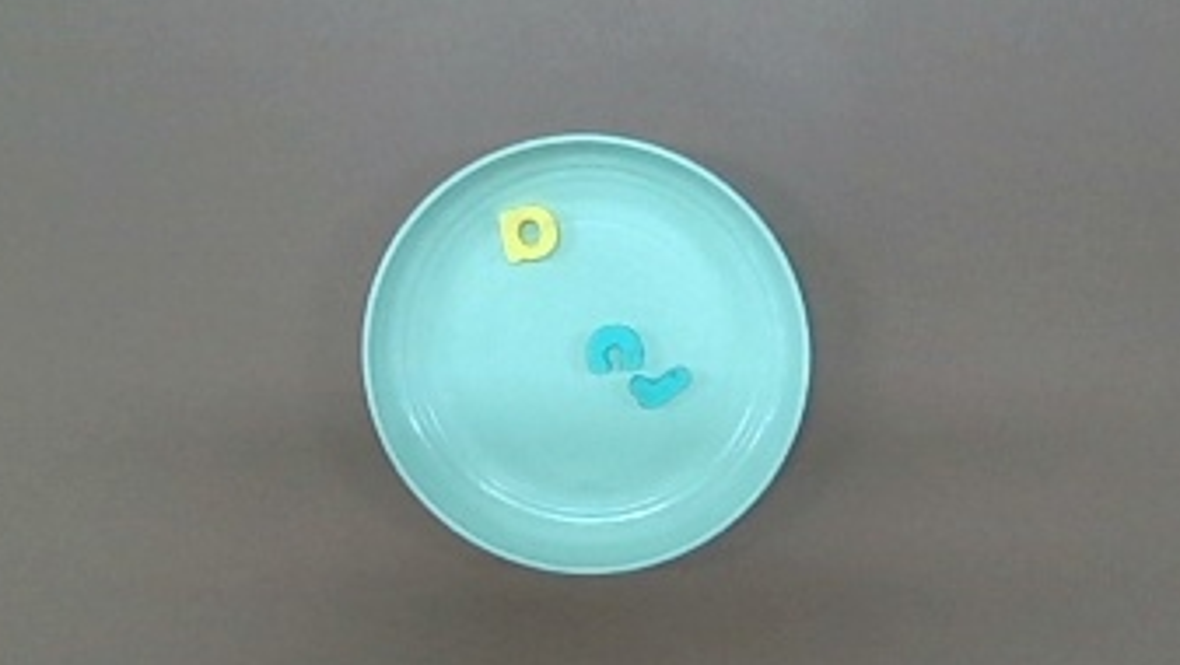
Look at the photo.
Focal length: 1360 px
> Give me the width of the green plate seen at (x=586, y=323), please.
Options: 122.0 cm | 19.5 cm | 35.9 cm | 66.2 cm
19.5 cm
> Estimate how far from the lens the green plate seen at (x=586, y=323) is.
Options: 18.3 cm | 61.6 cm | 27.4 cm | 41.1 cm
61.6 cm
